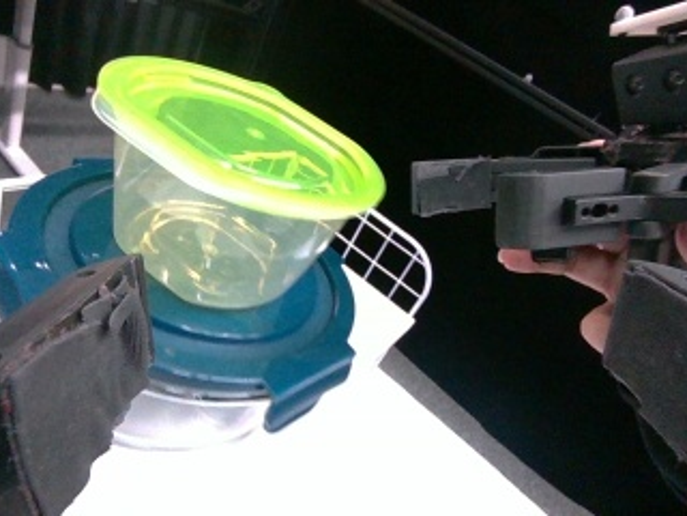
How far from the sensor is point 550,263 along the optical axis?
0.693 ft

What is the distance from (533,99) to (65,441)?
1155mm

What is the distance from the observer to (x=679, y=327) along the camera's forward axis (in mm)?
74

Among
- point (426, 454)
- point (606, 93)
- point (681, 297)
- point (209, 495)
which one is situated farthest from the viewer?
point (606, 93)

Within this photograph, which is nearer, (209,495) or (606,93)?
(209,495)

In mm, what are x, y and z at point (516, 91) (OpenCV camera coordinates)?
(392, -379, 1064)

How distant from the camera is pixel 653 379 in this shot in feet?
0.259

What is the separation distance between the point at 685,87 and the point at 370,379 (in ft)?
1.590

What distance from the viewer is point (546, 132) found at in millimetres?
1060

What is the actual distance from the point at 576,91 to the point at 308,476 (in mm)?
972

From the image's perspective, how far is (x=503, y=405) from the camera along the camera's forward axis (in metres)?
1.253

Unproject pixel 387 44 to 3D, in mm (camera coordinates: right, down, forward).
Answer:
(113, -553, 1205)

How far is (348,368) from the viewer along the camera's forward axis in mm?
199

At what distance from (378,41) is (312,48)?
0.216 m

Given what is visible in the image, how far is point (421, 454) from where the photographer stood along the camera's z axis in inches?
21.15

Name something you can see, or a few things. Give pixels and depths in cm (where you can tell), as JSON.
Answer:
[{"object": "blue lid", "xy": [205, 332], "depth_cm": 16.8}, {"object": "green-lidded tub", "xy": [226, 181]}]

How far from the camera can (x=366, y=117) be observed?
1.291 m

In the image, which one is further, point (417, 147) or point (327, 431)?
point (417, 147)
